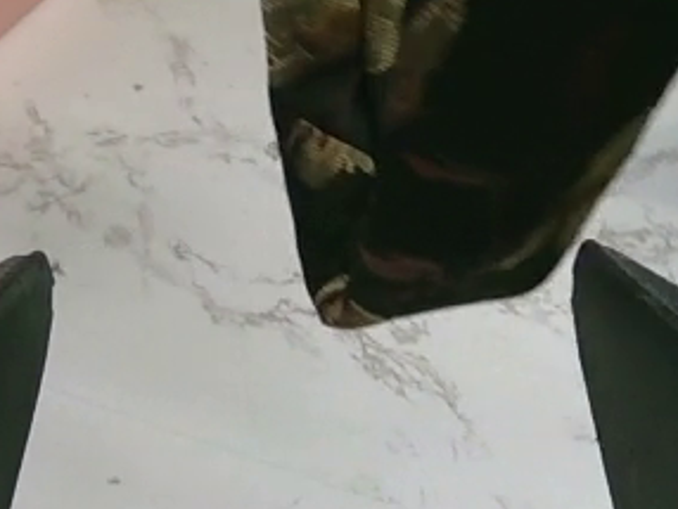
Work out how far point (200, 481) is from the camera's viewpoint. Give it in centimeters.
38.6 cm, roughly.

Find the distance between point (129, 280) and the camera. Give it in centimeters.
Point (129, 280) sits about 42.9 cm away.

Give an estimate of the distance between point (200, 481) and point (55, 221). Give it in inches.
They're about 5.6 in apart.

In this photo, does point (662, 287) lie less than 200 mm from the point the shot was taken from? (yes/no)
Yes.

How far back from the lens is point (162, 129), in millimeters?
The camera is 482 mm from point (162, 129).

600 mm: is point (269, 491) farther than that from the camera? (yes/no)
No.

